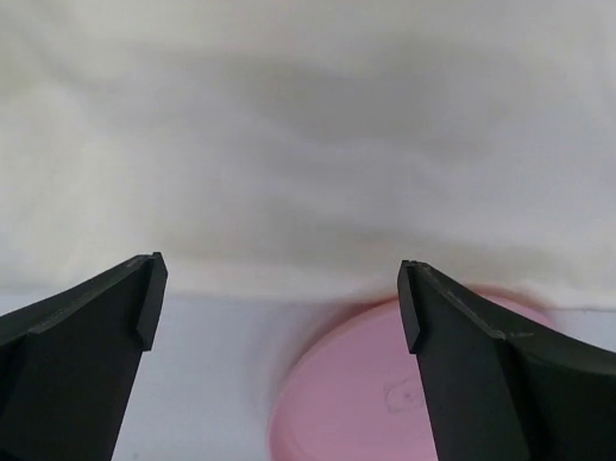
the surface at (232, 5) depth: 179 millimetres
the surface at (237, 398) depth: 293 millimetres
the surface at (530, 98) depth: 214 millimetres
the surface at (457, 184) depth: 231 millimetres
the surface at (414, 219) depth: 238 millimetres
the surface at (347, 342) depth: 275 millimetres
